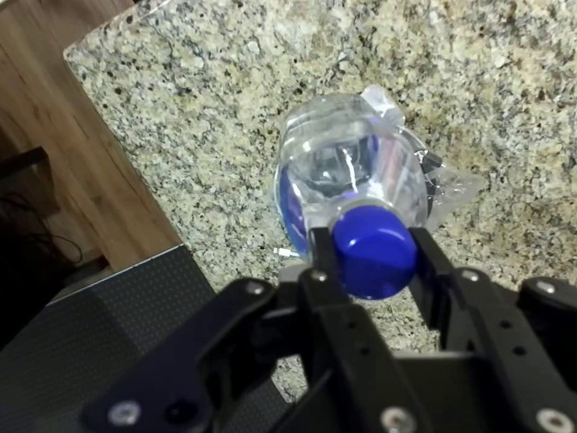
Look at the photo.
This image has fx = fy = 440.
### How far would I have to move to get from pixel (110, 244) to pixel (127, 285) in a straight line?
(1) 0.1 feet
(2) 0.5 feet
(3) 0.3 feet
2

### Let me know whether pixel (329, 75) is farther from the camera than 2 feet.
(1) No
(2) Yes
1

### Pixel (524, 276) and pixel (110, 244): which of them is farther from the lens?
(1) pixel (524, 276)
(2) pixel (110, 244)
2

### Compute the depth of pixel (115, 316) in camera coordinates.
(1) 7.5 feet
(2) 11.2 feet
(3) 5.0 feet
3

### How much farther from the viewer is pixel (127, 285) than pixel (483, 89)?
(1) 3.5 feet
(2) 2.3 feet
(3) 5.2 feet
1

